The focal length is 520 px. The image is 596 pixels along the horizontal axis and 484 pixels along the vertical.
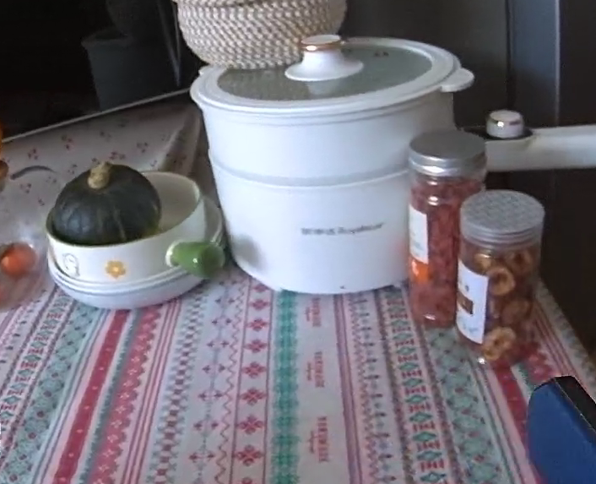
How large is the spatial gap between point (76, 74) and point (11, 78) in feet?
0.26

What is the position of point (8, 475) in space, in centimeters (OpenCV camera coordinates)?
(-20.0, 16.8, 38.5)

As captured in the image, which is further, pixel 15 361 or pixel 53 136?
pixel 53 136

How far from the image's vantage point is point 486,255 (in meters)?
0.41

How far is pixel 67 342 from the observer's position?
521mm

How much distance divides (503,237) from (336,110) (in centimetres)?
15.1

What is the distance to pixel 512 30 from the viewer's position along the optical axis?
634mm

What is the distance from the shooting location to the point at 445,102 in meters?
0.50

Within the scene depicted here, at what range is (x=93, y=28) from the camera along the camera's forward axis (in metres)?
0.67

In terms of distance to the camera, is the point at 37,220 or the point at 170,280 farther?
the point at 37,220

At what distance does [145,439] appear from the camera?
419 mm

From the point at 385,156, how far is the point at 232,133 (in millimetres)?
124

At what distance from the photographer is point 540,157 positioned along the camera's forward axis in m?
0.54

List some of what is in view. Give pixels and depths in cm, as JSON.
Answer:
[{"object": "white pot", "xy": [316, 168], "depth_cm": 47.7}, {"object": "squash", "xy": [105, 207], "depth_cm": 53.7}]

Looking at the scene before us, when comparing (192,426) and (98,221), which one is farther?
(98,221)

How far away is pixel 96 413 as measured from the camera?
44.4cm

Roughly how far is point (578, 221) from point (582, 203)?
0.02m

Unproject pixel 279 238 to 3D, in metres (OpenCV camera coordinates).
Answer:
(-0.016, -0.003, 0.522)
